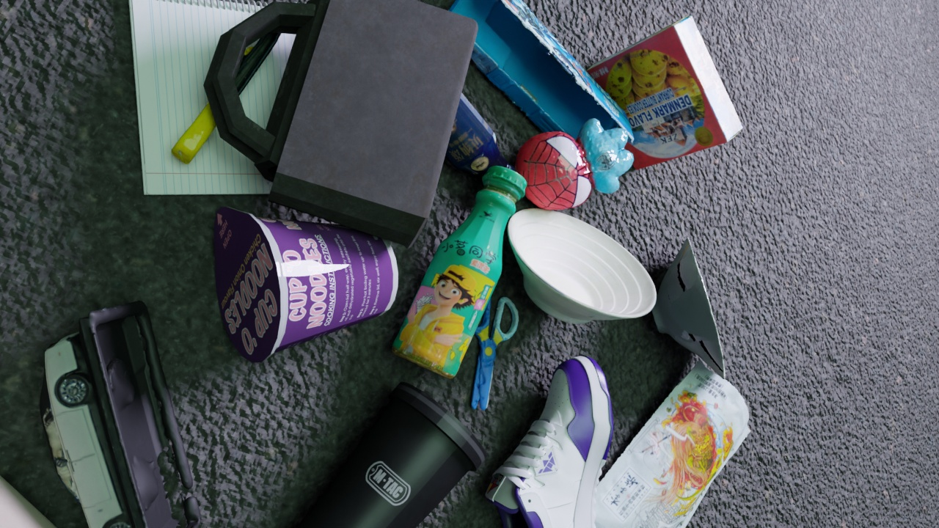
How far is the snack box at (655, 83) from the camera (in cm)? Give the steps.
Opposite edges: (642, 40), (696, 152)
Physical span across the line of sight ≈ 14.7 cm
Span in pixels = √((696 − 642)² + (152 − 40)²) = 124 px
Focal length ≈ 670 px
Depth = focal length × physical span / span in pixels = 670 × 14.7 / 124 = 79.4 cm
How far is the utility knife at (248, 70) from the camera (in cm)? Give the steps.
Opposite edges: (272, 34), (181, 161)
Physical span across the line of sight ≈ 13.7 cm
Span in pixels = √((272 − 181)² + (161 − 34)²) = 156 px
Depth = focal length × physical span / span in pixels = 670 × 13.7 / 156 = 58.8 cm
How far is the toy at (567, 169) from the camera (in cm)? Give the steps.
Opposite edges: (515, 169), (632, 135)
Physical span across the line of sight ≈ 13.5 cm
Span in pixels = √((632 − 515)² + (169 − 135)²) = 122 px
Depth = focal length × physical span / span in pixels = 670 × 13.5 / 122 = 74.1 cm
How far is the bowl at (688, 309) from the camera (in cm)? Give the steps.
Opposite edges: (686, 240), (724, 378)
Physical span across the line of sight ≈ 17.7 cm
Span in pixels = √((724 − 686)² + (378 − 240)²) = 143 px
Depth = focal length × physical span / span in pixels = 670 × 17.7 / 143 = 82.9 cm
